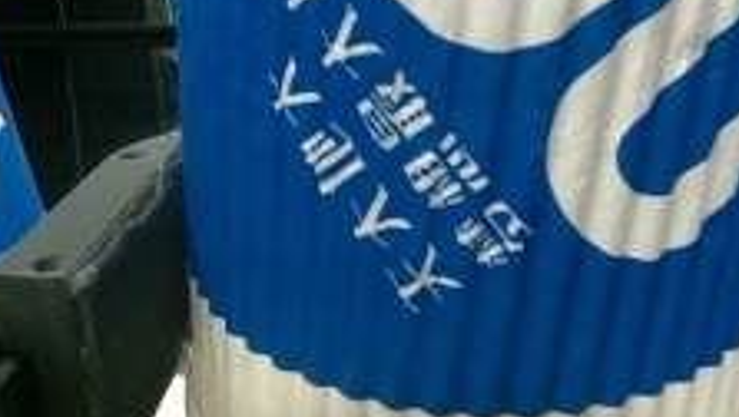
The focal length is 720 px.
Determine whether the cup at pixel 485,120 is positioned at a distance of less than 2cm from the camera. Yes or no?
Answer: no
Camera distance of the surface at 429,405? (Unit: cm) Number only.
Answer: 6.6
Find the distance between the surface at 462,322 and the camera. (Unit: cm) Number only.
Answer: 6.3
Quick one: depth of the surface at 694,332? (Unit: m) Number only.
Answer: 0.066
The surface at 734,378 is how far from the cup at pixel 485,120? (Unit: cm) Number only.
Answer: 4.0
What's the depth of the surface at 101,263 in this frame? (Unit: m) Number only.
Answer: 0.070
